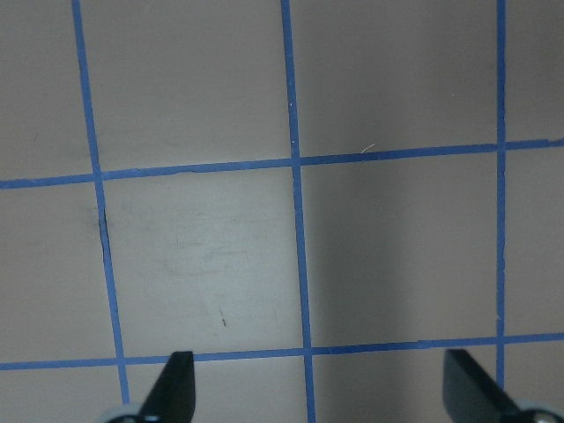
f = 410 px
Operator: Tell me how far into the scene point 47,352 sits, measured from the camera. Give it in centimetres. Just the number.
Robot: 52.4
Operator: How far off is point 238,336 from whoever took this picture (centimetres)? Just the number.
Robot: 51.5
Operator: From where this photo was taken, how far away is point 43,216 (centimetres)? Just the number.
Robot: 50.0
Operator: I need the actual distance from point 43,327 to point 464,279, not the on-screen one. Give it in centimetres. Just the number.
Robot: 53.3
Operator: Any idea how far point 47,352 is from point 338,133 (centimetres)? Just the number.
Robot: 46.3
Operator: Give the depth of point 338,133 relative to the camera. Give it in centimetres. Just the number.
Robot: 47.9
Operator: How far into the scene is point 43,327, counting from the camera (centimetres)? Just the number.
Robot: 51.9
